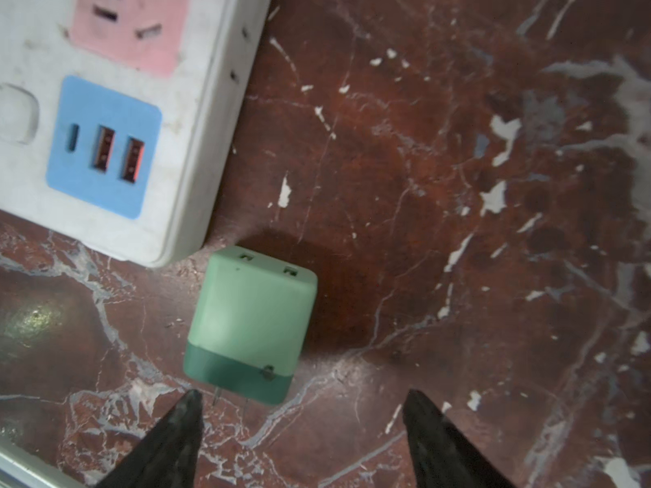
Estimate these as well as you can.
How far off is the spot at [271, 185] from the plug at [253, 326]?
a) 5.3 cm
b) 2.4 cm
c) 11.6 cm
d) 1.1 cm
a)
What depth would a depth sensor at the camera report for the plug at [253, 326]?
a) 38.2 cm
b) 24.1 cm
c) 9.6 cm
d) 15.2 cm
c)
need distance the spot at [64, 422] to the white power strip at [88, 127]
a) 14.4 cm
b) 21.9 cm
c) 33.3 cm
a)
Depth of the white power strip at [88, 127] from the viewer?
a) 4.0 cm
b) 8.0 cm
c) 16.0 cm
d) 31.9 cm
b)
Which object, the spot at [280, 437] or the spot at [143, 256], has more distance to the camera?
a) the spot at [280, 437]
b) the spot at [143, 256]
a)
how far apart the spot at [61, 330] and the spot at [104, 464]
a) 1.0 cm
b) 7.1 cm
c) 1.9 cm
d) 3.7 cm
b)
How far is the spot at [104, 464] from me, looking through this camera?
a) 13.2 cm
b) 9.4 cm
a)
